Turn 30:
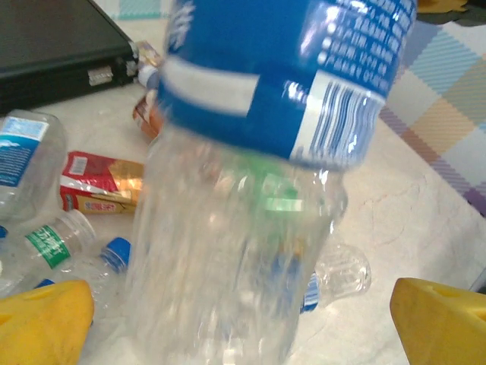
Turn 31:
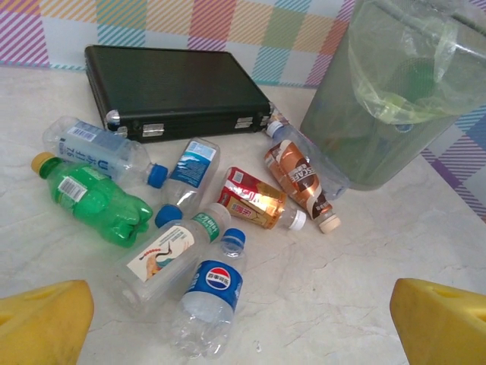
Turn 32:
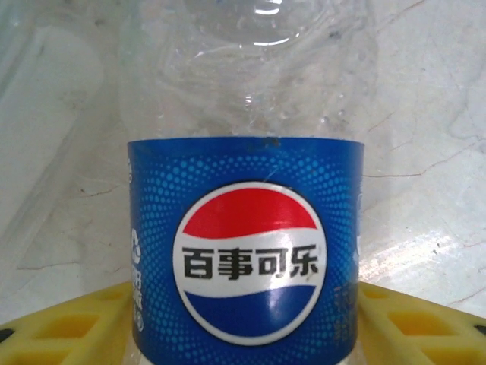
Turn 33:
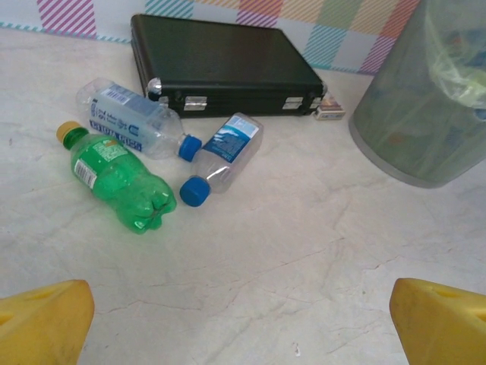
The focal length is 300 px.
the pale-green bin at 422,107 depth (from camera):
41 cm
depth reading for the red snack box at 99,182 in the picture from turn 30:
30 cm
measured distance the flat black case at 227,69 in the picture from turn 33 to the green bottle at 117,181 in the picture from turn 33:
26 cm
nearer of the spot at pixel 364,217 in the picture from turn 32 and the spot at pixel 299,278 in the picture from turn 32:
the spot at pixel 299,278 in the picture from turn 32
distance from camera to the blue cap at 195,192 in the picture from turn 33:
33 cm
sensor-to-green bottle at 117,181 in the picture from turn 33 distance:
30 cm
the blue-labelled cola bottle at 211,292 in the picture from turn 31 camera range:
30 cm
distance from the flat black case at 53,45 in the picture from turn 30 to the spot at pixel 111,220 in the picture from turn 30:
24 cm
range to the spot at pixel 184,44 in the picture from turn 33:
47 cm
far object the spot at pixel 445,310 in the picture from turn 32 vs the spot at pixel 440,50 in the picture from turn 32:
the spot at pixel 440,50 in the picture from turn 32
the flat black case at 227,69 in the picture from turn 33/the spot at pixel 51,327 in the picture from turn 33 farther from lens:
the flat black case at 227,69 in the picture from turn 33
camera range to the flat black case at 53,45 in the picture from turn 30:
38 cm
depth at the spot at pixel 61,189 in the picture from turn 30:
28 cm
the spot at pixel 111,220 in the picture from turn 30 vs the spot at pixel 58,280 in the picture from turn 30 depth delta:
9 cm
